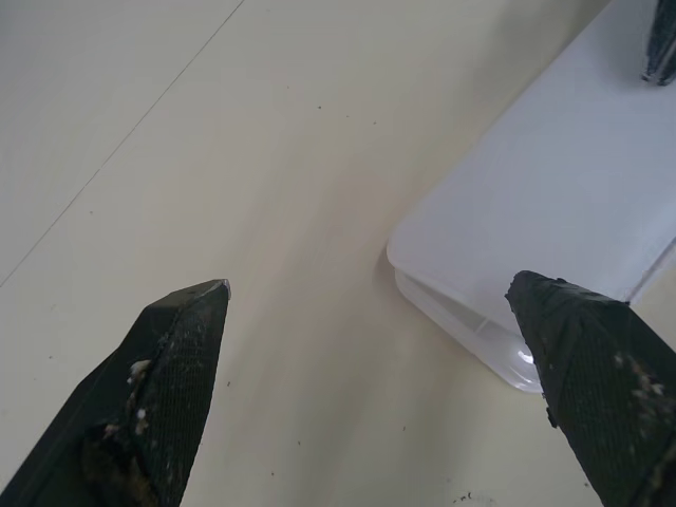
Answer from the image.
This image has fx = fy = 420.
the spot at (165, 339) distance from lens (centimeters)	6.8
the spot at (386, 221) distance from viewpoint (centimeters)	20.6
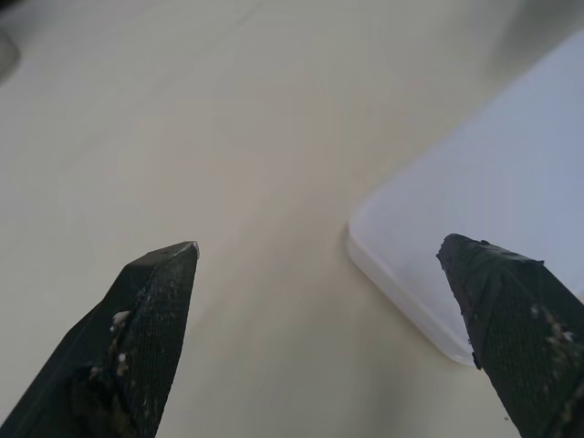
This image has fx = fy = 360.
the spot at (131, 318) distance from lens (centimeters)	6.3
the spot at (21, 57) distance from viewpoint (centimeters)	34.9
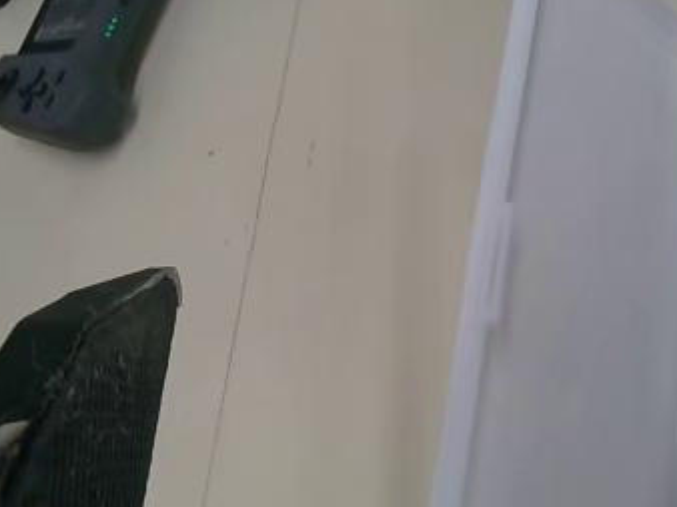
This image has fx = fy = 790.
the spot at (407, 281) distance from lens (centimeters)	30.8
the spot at (377, 147) distance from viewpoint (centimeters)	34.5
